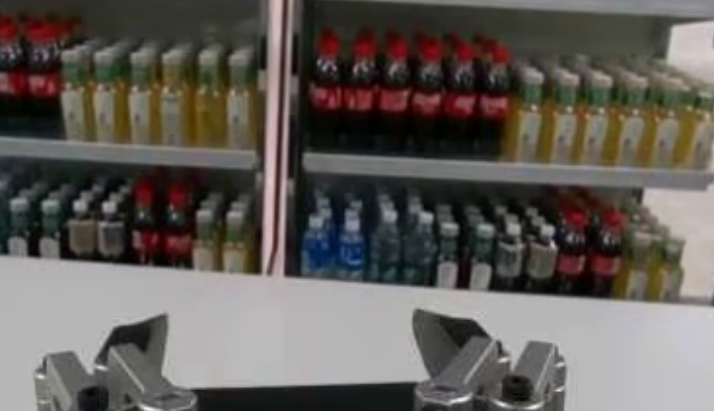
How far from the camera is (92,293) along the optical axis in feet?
1.769

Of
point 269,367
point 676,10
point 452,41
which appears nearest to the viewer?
point 269,367

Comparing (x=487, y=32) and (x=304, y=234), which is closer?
(x=304, y=234)

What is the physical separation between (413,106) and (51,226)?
0.865 meters

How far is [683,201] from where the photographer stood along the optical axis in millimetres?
1752

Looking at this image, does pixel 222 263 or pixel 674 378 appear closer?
pixel 674 378

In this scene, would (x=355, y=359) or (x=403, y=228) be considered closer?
(x=355, y=359)

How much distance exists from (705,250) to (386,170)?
91.2cm

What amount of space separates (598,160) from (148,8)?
1137 millimetres

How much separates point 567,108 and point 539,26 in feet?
1.218

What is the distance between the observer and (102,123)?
4.537 ft

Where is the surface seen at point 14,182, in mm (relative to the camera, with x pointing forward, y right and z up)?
(1540, -852, 58)

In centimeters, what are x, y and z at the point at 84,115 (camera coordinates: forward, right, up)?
(137.8, -59.8, 19.6)

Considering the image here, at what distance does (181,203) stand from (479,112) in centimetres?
68.7

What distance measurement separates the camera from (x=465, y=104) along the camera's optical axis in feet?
4.595

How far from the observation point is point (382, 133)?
1.433 m

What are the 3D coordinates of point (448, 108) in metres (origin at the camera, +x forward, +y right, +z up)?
(1.405, 0.191, 0.206)

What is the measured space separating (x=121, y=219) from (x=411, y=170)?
66.5cm

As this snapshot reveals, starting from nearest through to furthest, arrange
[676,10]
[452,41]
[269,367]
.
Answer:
[269,367], [676,10], [452,41]

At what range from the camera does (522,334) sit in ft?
1.764

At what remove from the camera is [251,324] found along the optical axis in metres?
0.515

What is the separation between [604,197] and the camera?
5.414ft

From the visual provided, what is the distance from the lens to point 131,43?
1.531m
